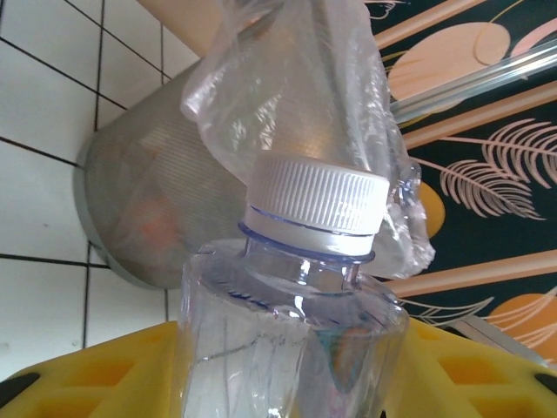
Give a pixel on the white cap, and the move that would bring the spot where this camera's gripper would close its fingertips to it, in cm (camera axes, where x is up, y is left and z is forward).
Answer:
(316, 205), offset (3.5, -0.7, -2.2)

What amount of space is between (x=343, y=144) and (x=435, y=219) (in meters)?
0.70

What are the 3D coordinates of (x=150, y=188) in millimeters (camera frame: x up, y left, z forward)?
(19, 105, 286)

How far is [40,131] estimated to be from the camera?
12.62 inches

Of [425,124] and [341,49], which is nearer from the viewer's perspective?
[341,49]

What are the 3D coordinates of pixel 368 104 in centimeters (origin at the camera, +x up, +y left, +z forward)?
(6.0, -5.1, 19.2)

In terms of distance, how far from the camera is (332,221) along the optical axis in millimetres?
72

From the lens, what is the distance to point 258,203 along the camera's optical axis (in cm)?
7.7

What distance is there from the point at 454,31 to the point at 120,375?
0.81m

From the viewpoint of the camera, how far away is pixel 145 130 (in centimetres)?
29.3

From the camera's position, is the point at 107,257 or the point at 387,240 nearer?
the point at 387,240

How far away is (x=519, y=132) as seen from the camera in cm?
76.1

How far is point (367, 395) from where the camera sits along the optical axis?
0.239 ft

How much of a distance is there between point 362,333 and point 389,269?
0.20 meters

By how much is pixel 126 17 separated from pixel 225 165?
0.39 m

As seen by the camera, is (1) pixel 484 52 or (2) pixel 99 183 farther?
(1) pixel 484 52

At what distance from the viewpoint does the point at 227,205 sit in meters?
0.26

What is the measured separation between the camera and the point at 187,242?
296 mm
